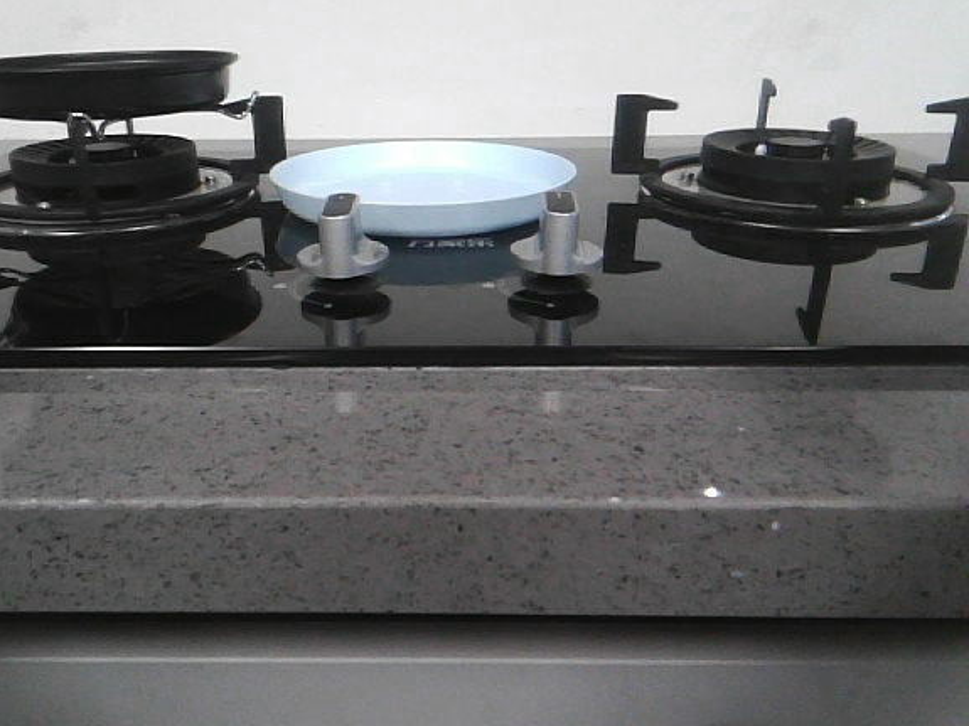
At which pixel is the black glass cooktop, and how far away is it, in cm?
(438, 302), 85.2 cm
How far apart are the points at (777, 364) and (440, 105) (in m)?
0.538
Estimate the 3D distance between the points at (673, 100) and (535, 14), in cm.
15.0
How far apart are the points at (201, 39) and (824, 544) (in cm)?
70.8
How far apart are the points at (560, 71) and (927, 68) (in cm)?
33.4
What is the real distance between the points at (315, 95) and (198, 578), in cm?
61.9
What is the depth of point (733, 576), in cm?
24.0
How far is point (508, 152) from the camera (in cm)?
56.5
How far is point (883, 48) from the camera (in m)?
0.753
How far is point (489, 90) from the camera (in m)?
0.767
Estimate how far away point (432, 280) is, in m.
0.437
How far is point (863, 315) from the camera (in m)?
0.841
